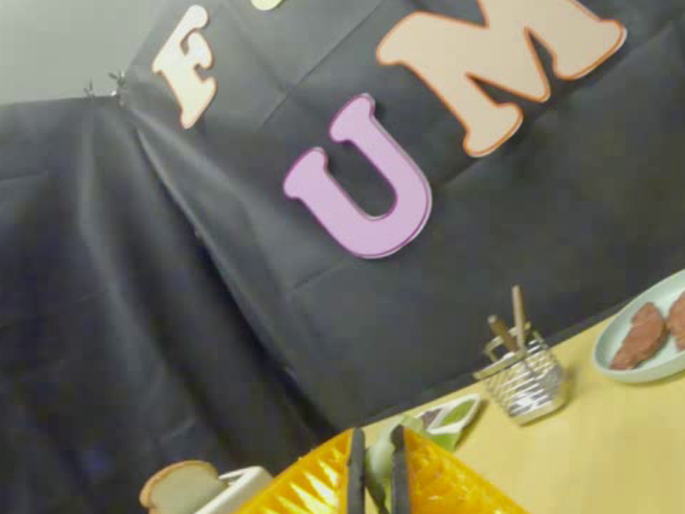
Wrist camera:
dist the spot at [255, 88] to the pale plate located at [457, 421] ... 92.5 cm
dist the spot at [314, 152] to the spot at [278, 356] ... 56.7 cm
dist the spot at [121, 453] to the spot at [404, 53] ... 106.0 cm
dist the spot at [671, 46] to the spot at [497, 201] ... 45.5 cm
